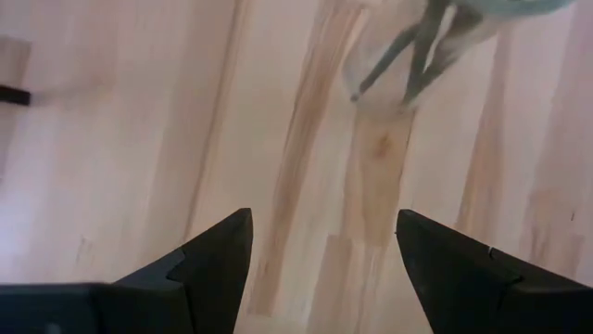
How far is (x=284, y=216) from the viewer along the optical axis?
0.218m

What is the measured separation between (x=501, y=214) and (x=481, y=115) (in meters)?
0.076

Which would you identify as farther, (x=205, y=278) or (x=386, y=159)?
(x=386, y=159)

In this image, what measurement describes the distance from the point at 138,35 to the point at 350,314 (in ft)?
0.844

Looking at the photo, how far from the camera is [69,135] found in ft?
0.709

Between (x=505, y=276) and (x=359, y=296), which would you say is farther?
(x=359, y=296)

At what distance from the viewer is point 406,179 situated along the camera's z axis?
222 millimetres

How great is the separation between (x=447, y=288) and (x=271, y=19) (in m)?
0.212

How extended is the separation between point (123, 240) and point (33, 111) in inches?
4.53

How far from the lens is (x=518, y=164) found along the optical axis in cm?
22.4

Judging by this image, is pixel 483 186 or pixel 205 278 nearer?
pixel 205 278

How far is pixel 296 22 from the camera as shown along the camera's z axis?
22.3cm

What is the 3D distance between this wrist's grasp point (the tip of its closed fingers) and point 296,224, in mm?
112

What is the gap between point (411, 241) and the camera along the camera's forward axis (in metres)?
0.095

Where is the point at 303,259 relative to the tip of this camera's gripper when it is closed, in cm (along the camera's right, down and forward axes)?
(-0.7, 4.5, 10.8)

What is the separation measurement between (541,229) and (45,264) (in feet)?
1.184

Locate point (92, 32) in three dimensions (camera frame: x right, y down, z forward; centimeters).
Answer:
(-15.3, -10.2, 21.9)

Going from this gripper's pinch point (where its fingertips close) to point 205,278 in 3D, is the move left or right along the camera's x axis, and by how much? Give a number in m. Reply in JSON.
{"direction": "left", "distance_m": 0.031}

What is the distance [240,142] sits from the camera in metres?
0.219

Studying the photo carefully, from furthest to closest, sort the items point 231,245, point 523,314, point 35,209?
point 35,209 > point 231,245 > point 523,314

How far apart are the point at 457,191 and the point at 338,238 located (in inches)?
3.75

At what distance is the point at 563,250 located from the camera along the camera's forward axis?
8.76 inches

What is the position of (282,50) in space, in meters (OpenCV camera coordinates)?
(-0.013, -0.089, 0.222)

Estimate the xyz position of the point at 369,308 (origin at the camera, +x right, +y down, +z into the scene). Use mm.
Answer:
(51, 101, 218)

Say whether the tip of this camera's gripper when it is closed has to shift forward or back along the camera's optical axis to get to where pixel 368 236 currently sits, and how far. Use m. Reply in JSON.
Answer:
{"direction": "forward", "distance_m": 0.110}

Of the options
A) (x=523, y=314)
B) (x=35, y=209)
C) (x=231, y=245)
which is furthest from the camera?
(x=35, y=209)

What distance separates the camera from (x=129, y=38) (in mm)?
220
